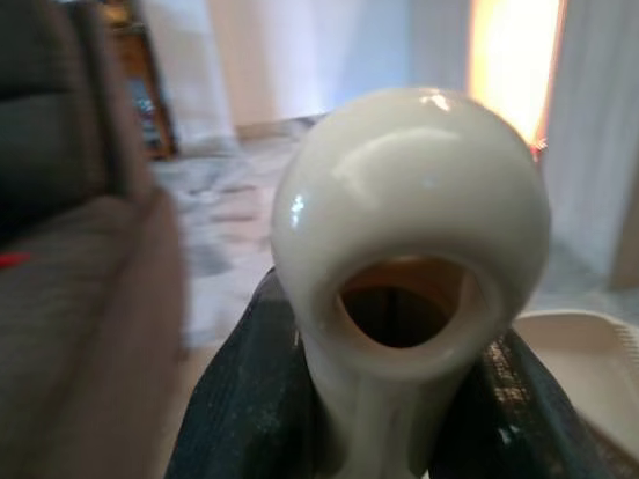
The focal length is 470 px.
camera to the spot at pixel <247, 312> longer than camera to the spot at pixel <16, 190>?
[A] No
[B] Yes
A
Camera-to-spot at pixel <303, 389> range?
[A] 29 mm
[B] 61 mm
B
Give the depth of the spot at pixel <141, 243> relative to the camera.
[A] 844 mm
[B] 1844 mm
A
